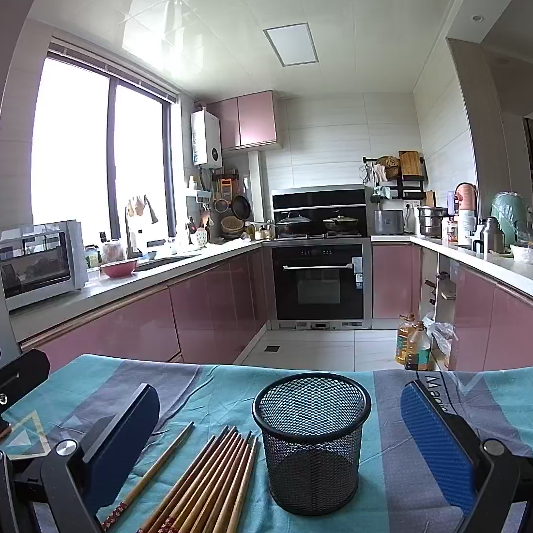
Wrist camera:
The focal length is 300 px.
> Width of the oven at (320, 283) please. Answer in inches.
32.6 inches
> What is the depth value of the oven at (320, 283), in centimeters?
247.9 centimeters
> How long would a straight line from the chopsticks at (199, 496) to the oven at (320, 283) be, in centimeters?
232.0 centimeters
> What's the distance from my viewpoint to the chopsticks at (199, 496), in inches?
8.8 inches
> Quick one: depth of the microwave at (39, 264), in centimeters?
72.4 centimeters
